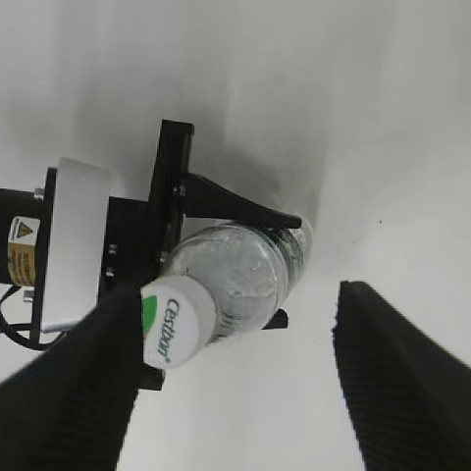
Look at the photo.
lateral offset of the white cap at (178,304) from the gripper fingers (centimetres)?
My estimate is 2 centimetres to the left.
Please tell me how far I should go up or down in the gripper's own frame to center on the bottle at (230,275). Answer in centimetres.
Move 5 centimetres down.
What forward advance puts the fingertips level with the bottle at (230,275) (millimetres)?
Roughly 97 millimetres ahead of the tips.
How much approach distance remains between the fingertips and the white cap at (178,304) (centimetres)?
About 4 centimetres.
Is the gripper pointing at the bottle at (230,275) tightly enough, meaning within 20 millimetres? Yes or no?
No
